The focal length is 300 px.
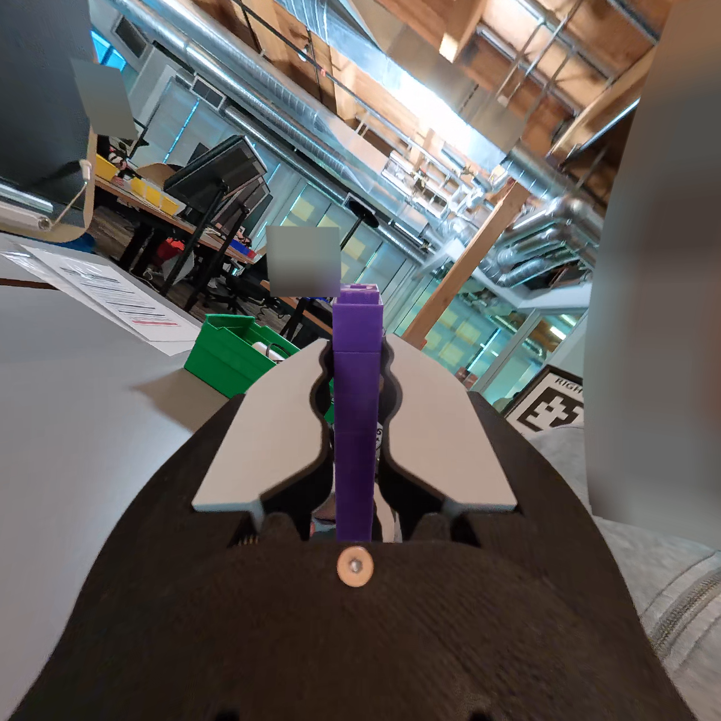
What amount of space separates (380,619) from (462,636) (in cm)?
1.2

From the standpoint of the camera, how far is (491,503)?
0.06m

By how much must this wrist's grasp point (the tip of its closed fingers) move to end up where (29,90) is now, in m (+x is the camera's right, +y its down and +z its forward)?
(-0.293, -0.231, 0.125)

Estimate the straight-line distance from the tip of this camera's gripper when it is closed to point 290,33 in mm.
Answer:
5778

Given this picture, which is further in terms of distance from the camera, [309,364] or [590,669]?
[309,364]

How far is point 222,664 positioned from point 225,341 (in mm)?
504

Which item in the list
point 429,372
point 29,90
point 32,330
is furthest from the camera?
point 32,330

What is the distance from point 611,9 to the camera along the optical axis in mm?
1927

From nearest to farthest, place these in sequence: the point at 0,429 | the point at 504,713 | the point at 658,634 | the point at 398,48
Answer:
1. the point at 504,713
2. the point at 658,634
3. the point at 0,429
4. the point at 398,48

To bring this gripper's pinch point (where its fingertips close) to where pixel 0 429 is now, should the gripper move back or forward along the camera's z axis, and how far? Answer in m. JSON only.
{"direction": "forward", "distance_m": 0.103}

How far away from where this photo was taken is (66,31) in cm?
29.2

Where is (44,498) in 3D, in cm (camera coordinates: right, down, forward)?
(-23.4, 10.2, 22.4)

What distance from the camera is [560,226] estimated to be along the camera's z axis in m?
2.50

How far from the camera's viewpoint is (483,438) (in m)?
0.08

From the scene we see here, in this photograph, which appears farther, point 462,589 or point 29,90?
point 29,90

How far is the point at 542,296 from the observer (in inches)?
158.50

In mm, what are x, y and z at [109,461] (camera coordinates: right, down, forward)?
(-235, 95, 283)

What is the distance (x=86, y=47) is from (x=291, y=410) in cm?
48.2

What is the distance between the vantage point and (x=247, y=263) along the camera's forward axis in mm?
4121

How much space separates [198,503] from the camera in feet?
0.21

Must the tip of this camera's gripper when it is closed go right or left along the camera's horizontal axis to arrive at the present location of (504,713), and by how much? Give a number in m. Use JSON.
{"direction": "right", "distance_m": 0.019}

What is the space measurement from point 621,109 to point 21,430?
10.427ft

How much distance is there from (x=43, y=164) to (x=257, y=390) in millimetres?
389

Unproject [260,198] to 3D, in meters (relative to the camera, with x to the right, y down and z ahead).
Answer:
(-0.492, -0.796, 1.482)

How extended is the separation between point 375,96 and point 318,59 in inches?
38.03

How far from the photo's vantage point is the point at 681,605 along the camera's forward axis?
0.647ft

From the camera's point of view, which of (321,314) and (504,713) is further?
(321,314)
